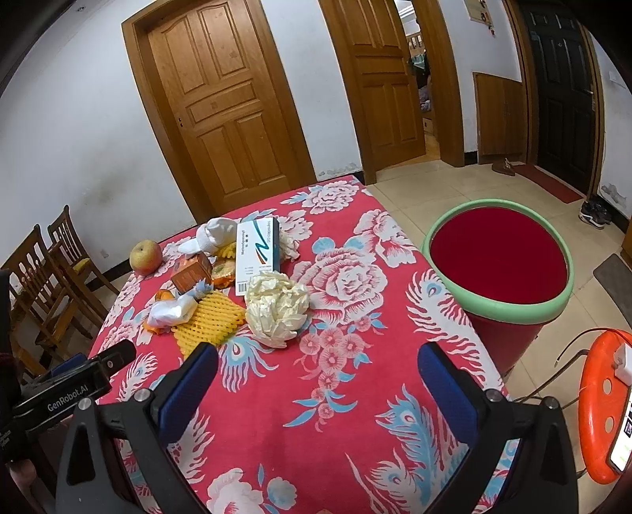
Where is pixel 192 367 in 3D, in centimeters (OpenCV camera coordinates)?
(-5.1, 3.8, 8.6)

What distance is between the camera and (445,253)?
0.38 metres

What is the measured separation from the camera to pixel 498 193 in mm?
1291

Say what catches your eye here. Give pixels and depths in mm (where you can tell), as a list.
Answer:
- crumpled cream paper ball [276,308]: 214 mm
- white-green carton [257,249]: 266 mm
- orange box [192,271]: 285 mm
- apple [145,256]: 377 mm
- yellow foam net [209,322]
- orange stool [604,403]

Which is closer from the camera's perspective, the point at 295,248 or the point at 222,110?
the point at 295,248

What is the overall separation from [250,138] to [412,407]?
1893 mm

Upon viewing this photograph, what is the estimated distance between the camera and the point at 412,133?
187.8 cm

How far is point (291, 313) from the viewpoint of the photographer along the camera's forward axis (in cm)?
21.3

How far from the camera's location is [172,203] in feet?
5.13

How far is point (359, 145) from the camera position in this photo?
1.55 metres

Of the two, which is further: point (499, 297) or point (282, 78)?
point (282, 78)

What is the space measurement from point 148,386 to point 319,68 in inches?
68.86

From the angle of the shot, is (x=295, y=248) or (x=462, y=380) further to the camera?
(x=295, y=248)

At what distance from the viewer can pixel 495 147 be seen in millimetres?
1566

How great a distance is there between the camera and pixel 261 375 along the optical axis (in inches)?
7.80

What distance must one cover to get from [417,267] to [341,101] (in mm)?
1575

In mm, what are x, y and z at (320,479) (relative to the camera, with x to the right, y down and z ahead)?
(3, 139, 122)

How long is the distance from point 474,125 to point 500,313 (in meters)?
2.19
